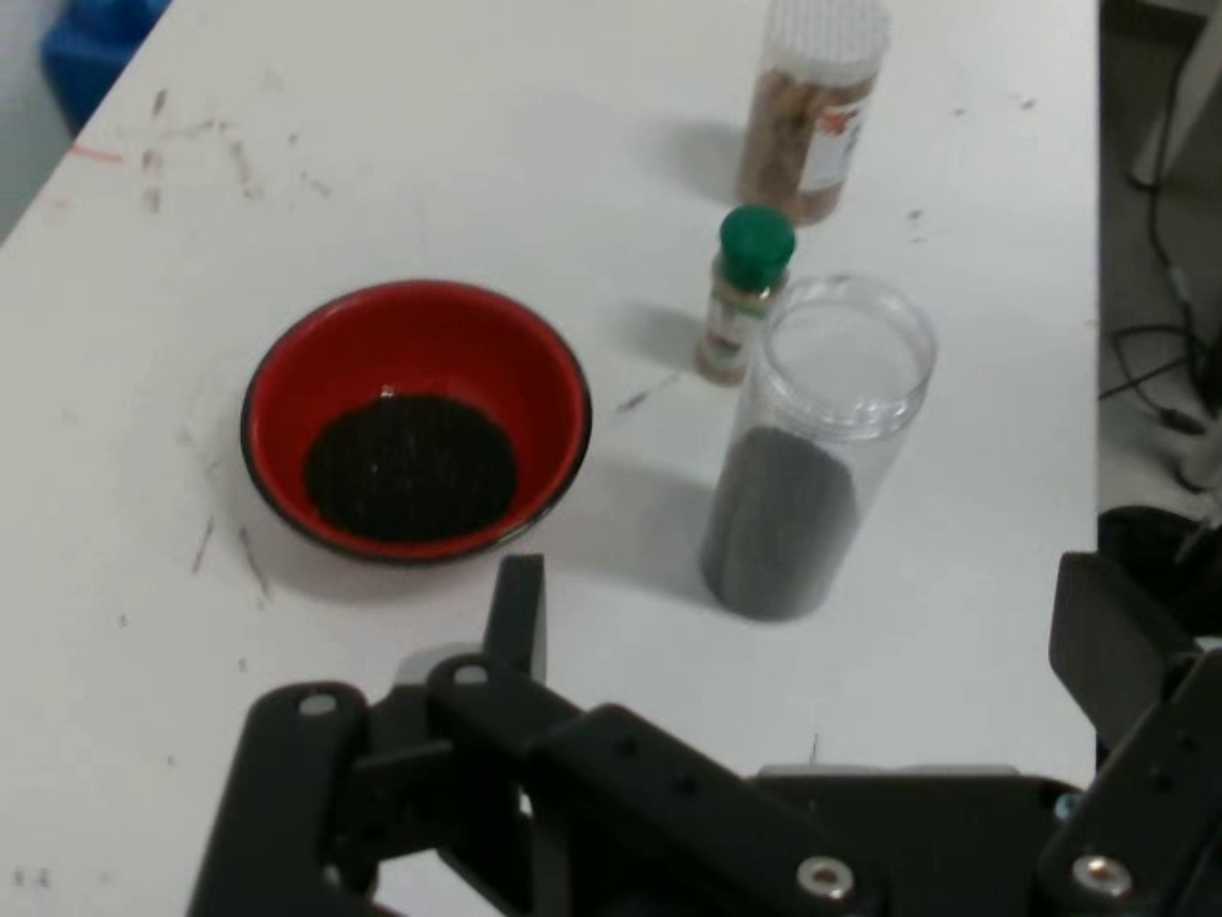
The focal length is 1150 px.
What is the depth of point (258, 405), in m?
0.518
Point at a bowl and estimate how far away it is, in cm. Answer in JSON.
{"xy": [415, 419], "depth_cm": 57.4}
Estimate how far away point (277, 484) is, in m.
0.502
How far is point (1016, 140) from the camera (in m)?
0.727
